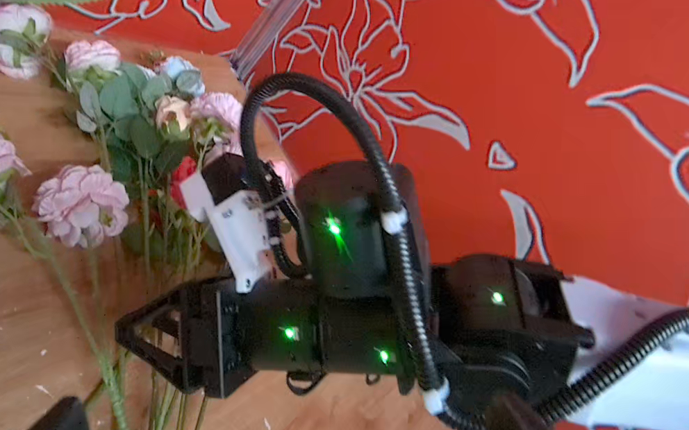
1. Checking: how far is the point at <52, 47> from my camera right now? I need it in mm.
531 mm.
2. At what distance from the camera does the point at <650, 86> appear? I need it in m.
0.605 m.
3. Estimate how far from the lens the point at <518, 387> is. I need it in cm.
26.6 cm.
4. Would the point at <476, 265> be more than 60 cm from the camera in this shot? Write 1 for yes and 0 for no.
0
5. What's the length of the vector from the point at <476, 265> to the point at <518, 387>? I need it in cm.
7.0 cm.
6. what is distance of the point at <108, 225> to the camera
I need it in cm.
41.8 cm.
